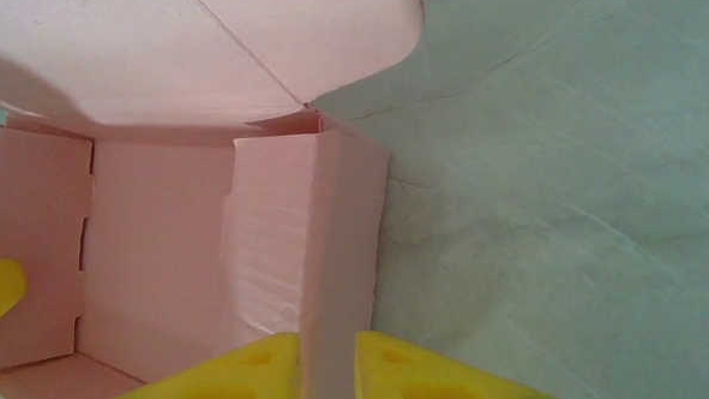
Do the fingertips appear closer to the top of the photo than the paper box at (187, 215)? no
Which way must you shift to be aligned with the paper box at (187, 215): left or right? left
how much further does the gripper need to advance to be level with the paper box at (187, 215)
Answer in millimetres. 91 mm
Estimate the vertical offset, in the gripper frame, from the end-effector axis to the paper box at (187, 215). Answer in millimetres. 22 mm down
